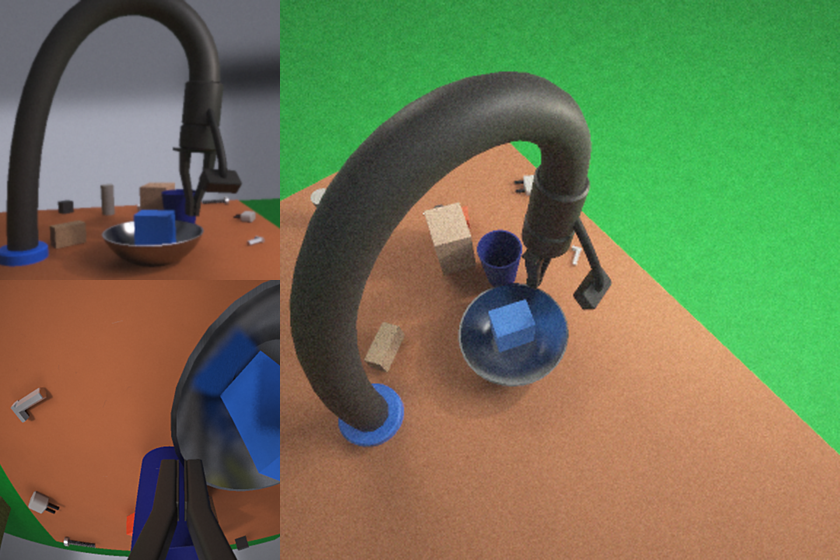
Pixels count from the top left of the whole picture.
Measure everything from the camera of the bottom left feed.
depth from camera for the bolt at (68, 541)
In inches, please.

14.6 inches or so.

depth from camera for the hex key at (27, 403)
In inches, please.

5.6 inches or so.

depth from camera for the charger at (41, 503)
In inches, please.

9.3 inches or so.

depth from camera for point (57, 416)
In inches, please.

6.3 inches or so.

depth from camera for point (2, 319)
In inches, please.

4.2 inches or so.

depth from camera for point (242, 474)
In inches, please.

5.9 inches or so.

